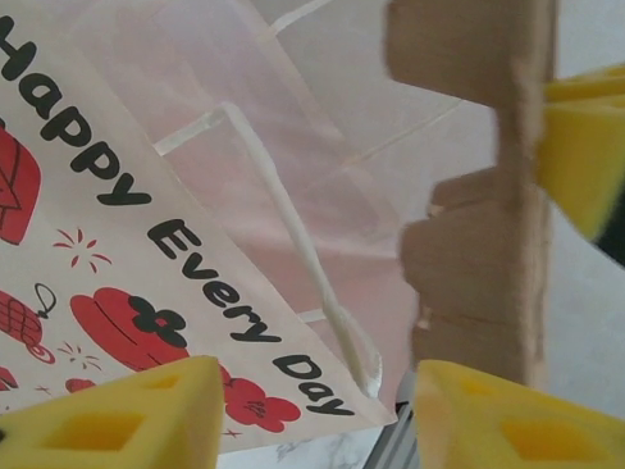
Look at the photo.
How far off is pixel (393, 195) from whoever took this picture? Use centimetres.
62.1 centimetres
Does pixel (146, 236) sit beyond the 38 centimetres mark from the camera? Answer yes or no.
no
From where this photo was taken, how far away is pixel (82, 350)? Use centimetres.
23.6 centimetres
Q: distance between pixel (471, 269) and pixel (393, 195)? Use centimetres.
48.6 centimetres
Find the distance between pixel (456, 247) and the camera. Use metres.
0.147 metres
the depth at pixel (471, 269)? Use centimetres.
14.2 centimetres
